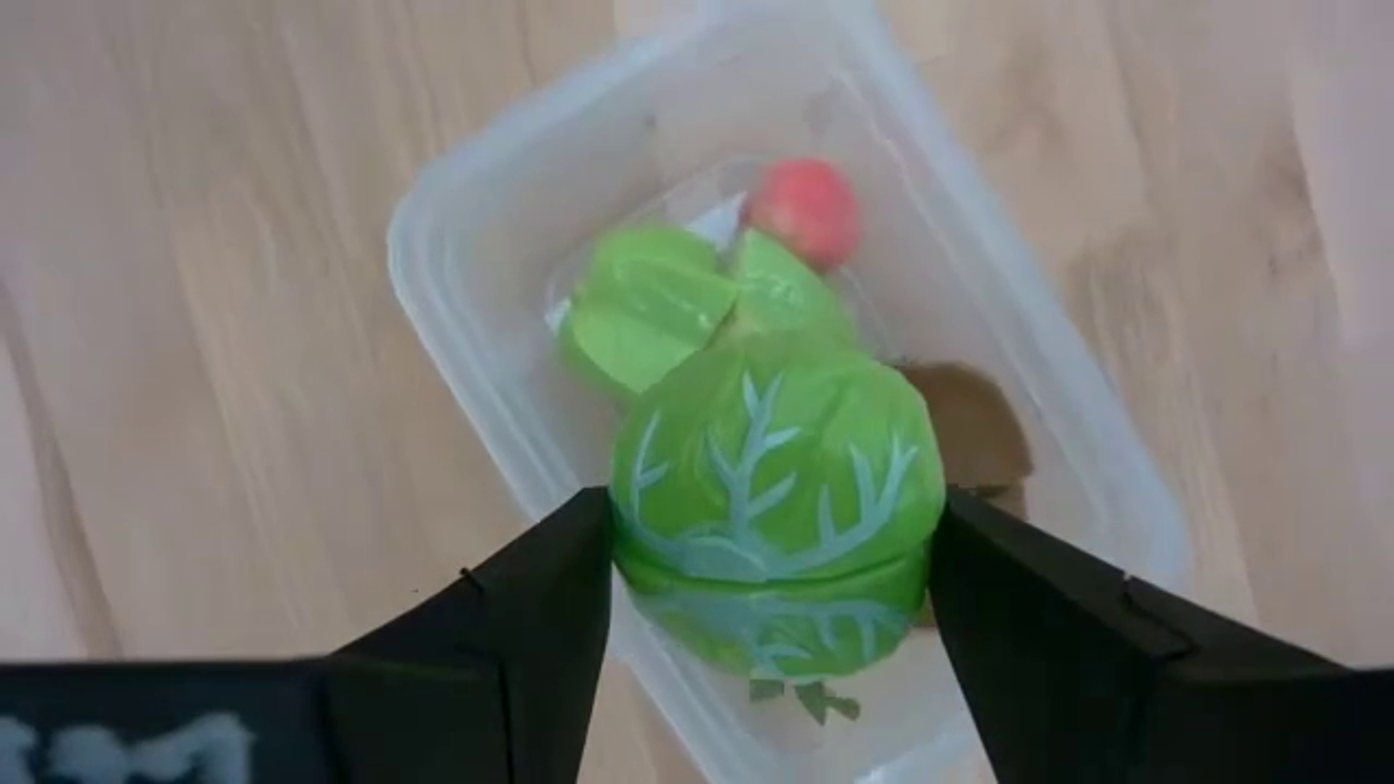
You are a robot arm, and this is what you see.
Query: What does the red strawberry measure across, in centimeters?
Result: 2.9 cm.
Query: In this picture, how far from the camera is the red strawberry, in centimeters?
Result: 17.4 cm.
